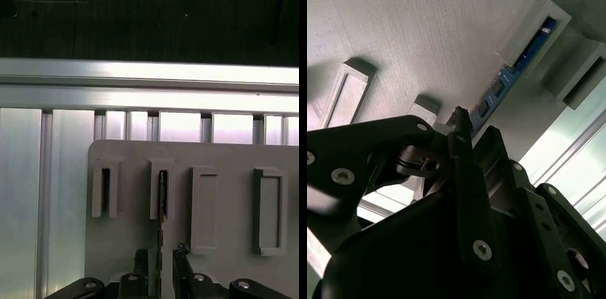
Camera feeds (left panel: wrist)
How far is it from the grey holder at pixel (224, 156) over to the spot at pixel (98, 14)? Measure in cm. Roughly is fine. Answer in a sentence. The grey holder at pixel (224, 156) and the spot at pixel (98, 14) sit about 101cm from each other.
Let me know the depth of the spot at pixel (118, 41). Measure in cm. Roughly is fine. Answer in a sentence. From where the picture was taken, the spot at pixel (118, 41) is about 99cm away.
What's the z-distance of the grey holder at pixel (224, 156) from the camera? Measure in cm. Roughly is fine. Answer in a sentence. The distance between the lens and the grey holder at pixel (224, 156) is 18cm.
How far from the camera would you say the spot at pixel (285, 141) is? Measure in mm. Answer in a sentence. The spot at pixel (285, 141) is at a depth of 188mm.
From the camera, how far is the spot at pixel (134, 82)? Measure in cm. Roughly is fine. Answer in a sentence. The spot at pixel (134, 82) appears at a camera distance of 18cm.
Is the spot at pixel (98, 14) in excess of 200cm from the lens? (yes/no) No.
